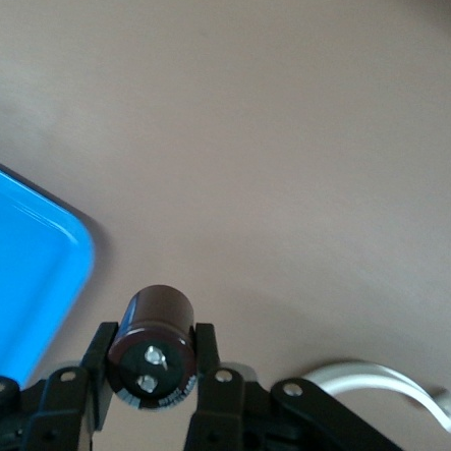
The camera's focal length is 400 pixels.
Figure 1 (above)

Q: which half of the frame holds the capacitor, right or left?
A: Left
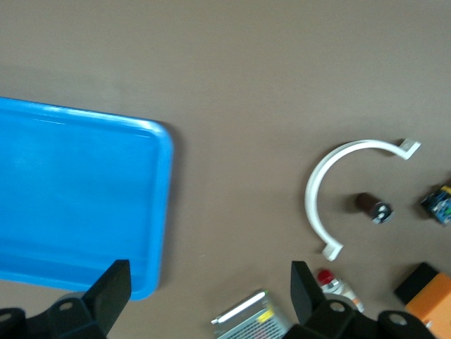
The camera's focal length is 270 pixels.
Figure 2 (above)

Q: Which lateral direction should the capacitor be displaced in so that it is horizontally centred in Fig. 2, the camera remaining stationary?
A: Left
